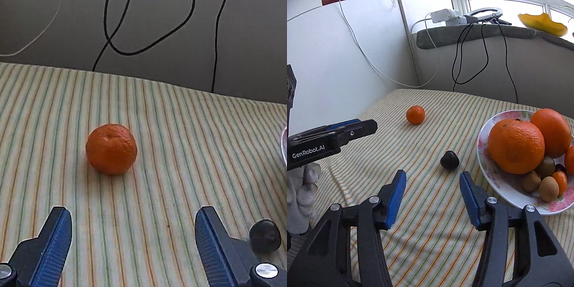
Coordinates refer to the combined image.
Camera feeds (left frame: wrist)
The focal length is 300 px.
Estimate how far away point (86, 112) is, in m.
0.28
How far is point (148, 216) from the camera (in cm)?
20.6
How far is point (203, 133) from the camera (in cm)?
29.1
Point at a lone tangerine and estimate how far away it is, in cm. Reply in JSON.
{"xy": [111, 149], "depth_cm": 21.5}
